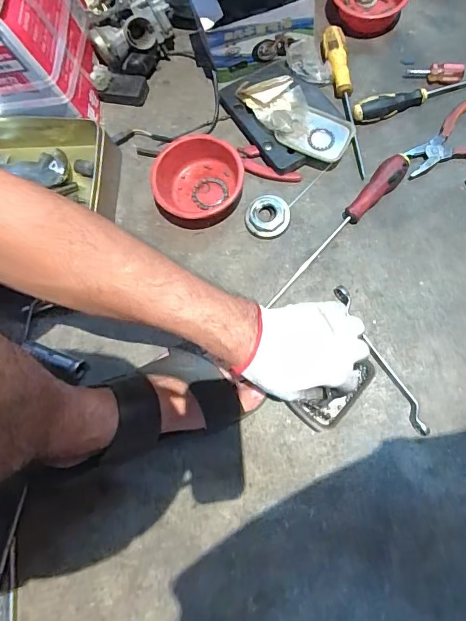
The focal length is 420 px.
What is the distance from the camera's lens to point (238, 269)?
1.839ft

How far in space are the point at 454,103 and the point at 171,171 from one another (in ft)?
1.384

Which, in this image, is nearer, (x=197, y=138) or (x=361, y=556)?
(x=361, y=556)

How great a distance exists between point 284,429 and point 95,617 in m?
0.268

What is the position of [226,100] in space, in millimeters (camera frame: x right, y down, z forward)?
(-7, -311, 590)

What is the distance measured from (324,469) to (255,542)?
0.106m

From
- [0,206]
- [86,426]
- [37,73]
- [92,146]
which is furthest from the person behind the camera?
[92,146]

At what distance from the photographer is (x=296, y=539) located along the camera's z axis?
0.492m

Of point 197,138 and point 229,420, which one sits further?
point 197,138

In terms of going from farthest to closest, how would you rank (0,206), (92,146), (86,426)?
(92,146) > (86,426) > (0,206)

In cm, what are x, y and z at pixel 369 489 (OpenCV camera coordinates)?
(15.9, 19.8, 48.7)

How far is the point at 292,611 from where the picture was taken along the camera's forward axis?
48.2cm

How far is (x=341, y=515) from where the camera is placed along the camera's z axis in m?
0.488

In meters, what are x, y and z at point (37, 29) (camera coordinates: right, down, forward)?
(-0.228, -0.337, 0.501)

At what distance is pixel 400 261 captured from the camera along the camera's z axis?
0.523 metres

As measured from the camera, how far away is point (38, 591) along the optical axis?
0.534 metres

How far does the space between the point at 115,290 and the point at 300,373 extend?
0.180m

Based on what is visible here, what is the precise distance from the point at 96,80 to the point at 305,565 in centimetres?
68.2

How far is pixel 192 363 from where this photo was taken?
50.4cm

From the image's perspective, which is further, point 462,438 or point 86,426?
point 462,438

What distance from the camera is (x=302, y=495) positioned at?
497mm

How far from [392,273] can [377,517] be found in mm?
283

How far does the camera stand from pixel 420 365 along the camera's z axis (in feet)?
1.623
